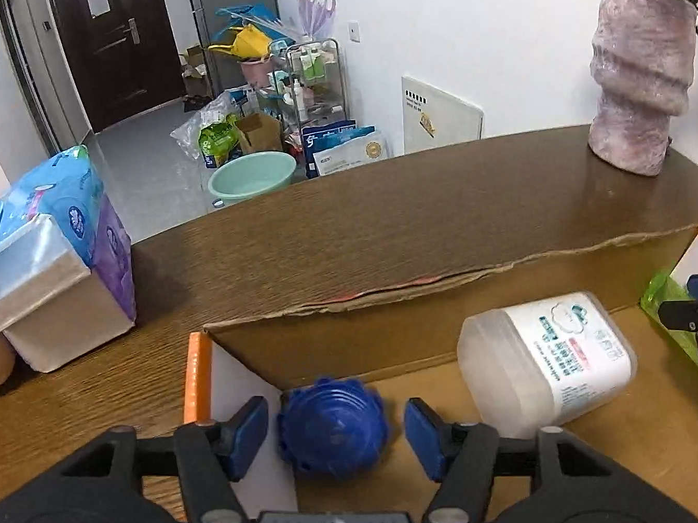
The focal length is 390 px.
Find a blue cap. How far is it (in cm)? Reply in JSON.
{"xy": [332, 436], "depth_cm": 17.6}
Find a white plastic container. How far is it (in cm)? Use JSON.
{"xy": [547, 352], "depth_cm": 16.1}
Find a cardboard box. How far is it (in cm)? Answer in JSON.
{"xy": [443, 298], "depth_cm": 18.1}
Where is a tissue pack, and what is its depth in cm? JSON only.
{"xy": [43, 272], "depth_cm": 18.6}
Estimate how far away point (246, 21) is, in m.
1.734
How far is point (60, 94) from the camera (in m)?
2.604
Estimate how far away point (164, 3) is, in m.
2.732
